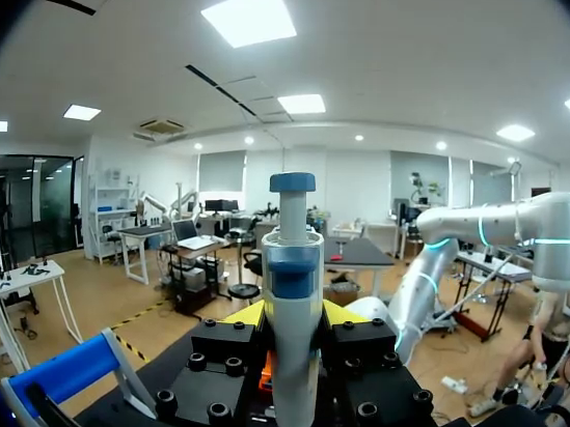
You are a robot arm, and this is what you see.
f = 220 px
How far does the point at <145, 261> sit from the point at <169, 101> (metres)? Tell me briefly.
I get 2.9 meters.
How far does the point at <198, 179> sit from the point at <450, 89> (metres)? Tell me briefly.
I get 6.1 meters.
How far does the point at <222, 303> sit from the point at <195, 263> (metres)? Tell me briefly.
I get 0.8 meters.
Between the point at <222, 303> and the point at <195, 263>, which is at greater depth? Tell me briefly.
Farther: the point at <195, 263>
Which is nearer to us in this shot, the point at <145, 261> or the point at <143, 143>? Tell me briefly.
Closer: the point at <145, 261>
Depth reading at the point at <198, 179> (metres)? Tell me briefly.
Its depth is about 6.0 meters.
